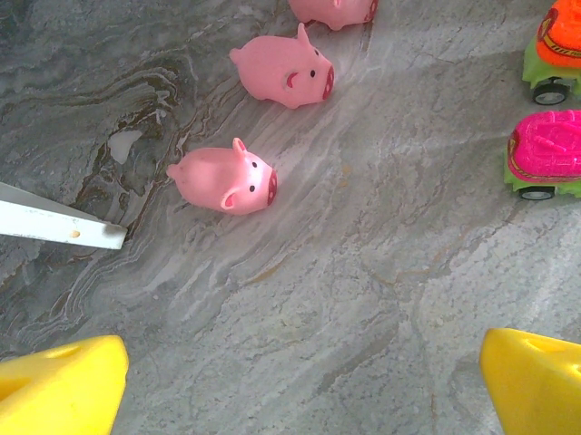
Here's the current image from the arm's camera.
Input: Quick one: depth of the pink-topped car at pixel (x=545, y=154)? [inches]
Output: 5.1
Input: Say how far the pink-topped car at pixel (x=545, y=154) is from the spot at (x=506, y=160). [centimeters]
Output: 3.3
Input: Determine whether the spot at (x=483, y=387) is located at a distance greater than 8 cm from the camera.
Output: yes
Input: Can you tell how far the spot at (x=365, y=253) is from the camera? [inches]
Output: 6.6
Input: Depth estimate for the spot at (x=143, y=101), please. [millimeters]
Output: 206
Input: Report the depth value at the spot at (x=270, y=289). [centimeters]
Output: 17.2
